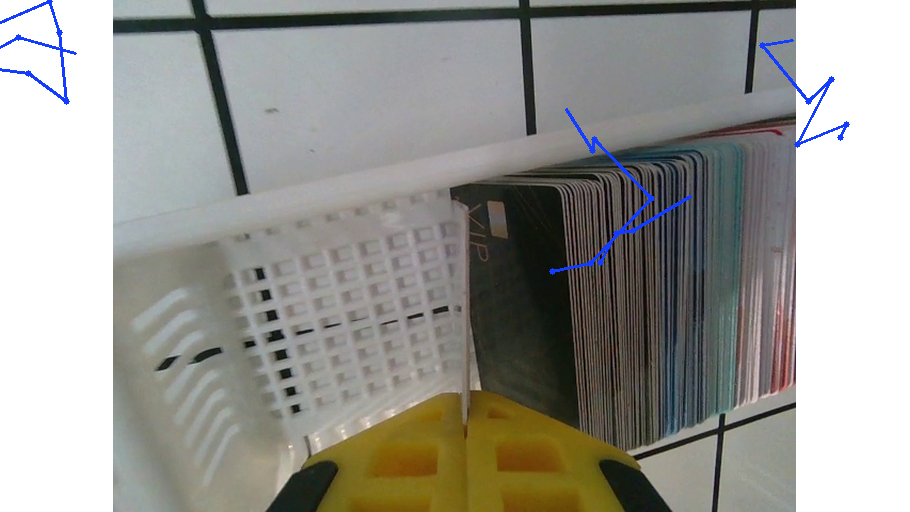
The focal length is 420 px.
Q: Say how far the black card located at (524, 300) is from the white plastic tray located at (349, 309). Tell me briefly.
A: 63 mm or so.
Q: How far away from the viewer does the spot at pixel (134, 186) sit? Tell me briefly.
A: I'd say 124 mm.
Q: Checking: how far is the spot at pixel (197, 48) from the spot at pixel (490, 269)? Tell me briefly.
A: Approximately 108 mm.
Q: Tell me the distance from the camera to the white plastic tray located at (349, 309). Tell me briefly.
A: About 149 mm from the camera.
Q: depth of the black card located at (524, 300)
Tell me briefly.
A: It's roughly 123 mm from the lens.
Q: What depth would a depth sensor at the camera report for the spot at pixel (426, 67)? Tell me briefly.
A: 138 mm.
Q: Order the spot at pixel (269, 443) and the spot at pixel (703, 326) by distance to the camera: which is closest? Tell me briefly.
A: the spot at pixel (703, 326)
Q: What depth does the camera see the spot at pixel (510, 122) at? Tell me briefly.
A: Looks like 150 mm.
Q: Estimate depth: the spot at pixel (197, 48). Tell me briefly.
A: Depth: 120 mm.
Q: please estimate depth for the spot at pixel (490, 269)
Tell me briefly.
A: I'd say 136 mm.
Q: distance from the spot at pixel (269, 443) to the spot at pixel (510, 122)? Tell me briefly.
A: Around 146 mm, point to point.
